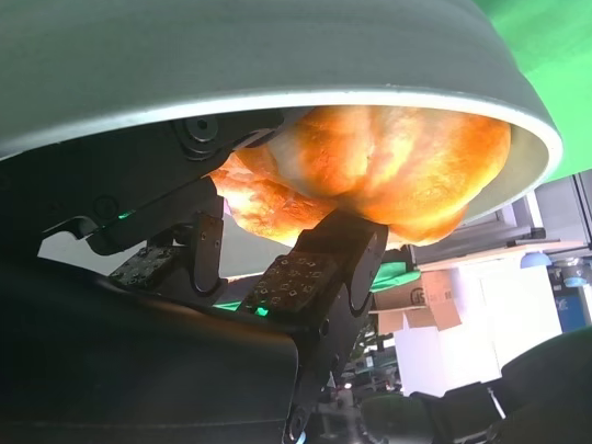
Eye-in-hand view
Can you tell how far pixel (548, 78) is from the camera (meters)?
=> Around 0.276 m.
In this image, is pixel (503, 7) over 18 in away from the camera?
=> No.
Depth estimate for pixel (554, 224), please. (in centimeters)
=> Around 242.4 cm.
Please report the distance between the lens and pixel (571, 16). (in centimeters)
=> Around 20.7 cm.
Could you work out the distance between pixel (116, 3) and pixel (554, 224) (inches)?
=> Around 110.4 in.
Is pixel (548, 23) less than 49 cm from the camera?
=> Yes.
